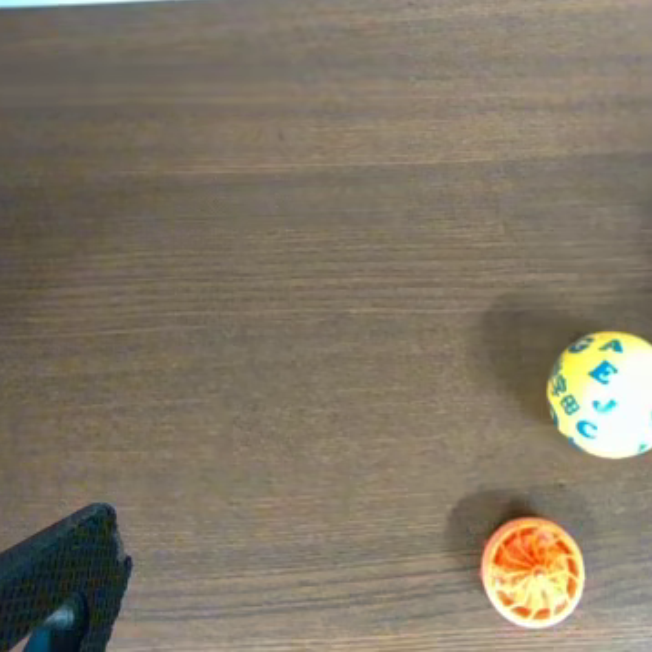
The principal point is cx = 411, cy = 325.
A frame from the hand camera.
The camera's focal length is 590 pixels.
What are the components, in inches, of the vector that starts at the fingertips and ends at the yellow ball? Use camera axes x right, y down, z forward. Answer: [3.9, -0.1, 7.6]
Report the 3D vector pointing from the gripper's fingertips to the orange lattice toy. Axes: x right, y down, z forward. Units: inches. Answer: [2.4, 3.4, 8.0]
